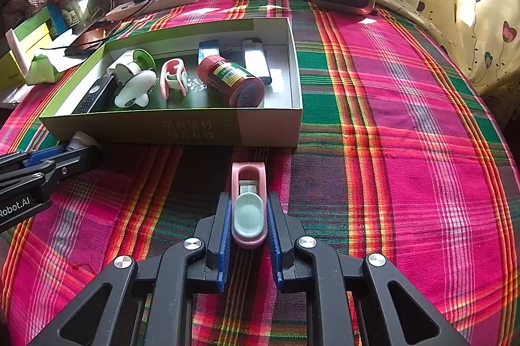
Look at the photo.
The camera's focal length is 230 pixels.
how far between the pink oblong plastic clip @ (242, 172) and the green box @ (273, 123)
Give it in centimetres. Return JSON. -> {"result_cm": 3.7}
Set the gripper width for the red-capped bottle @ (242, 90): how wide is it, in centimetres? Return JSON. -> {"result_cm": 2.6}
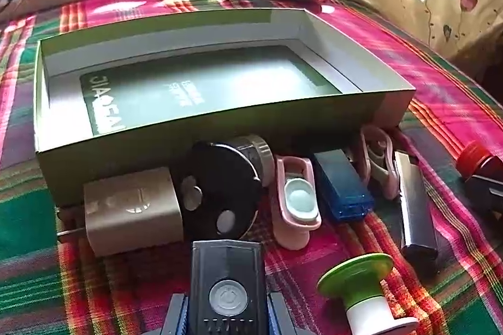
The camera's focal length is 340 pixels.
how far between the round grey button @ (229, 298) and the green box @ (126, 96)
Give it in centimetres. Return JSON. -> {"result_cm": 16.6}
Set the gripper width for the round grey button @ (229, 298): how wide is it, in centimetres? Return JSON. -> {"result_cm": 1.3}
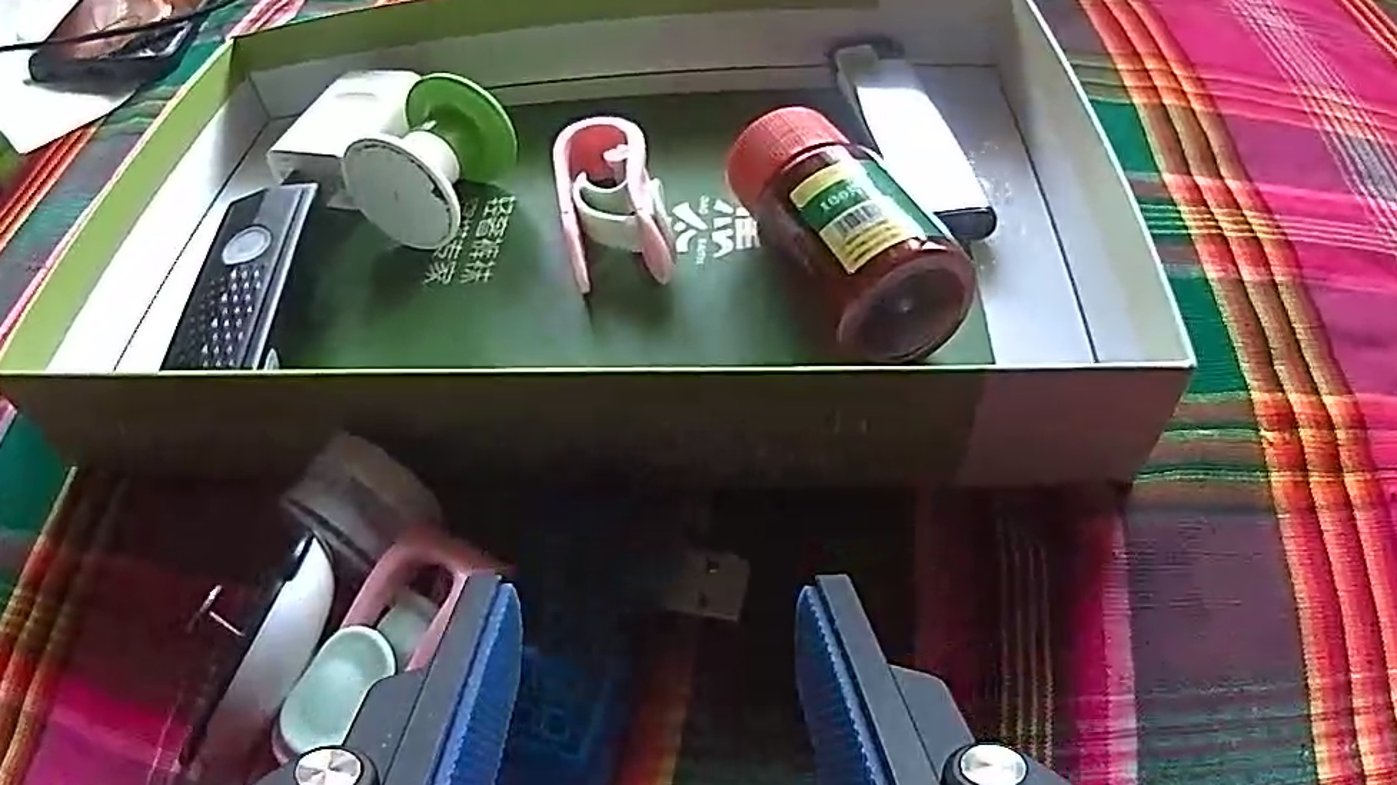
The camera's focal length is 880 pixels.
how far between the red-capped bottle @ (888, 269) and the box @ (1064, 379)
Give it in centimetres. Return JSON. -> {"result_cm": 3.8}
